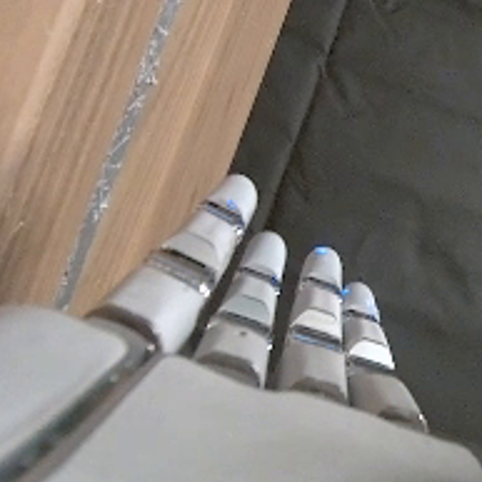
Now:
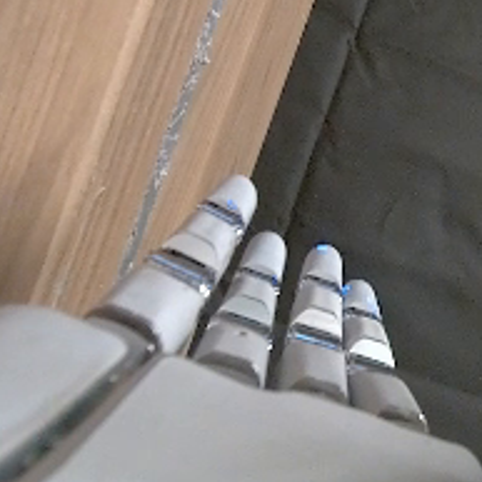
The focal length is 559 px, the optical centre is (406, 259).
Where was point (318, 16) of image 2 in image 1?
[286, 40]
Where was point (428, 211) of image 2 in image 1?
[403, 241]
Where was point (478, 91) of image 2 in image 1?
[454, 117]
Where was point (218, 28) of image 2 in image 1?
[168, 47]
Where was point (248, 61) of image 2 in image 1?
[207, 84]
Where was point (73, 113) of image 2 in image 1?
out of view
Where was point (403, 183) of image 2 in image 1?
[377, 213]
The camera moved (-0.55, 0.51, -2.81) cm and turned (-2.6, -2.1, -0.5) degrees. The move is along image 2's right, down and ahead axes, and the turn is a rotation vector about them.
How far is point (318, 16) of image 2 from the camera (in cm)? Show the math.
In image 1: (286, 40)
Lens distortion: small, but non-square pixels can throw off triangulation
Estimated depth ≈ 56.0 cm
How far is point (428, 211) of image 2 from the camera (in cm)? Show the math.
In image 1: (403, 241)
Lens distortion: small
With the camera's turn undone = (403, 241) rotated by (2.6, 2.1, 0.5) degrees = (424, 216)
Disparity in y = 216 − 211 = 5 px, too small to triangulate
Estimated depth ≈ 58.2 cm
